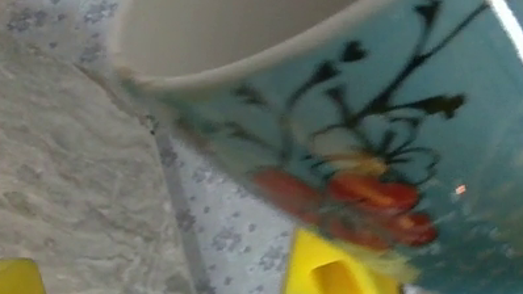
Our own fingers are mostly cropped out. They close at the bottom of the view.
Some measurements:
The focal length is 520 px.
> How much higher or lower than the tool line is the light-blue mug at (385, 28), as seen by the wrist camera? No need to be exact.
5 centimetres up
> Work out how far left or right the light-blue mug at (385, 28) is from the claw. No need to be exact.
1 centimetre right
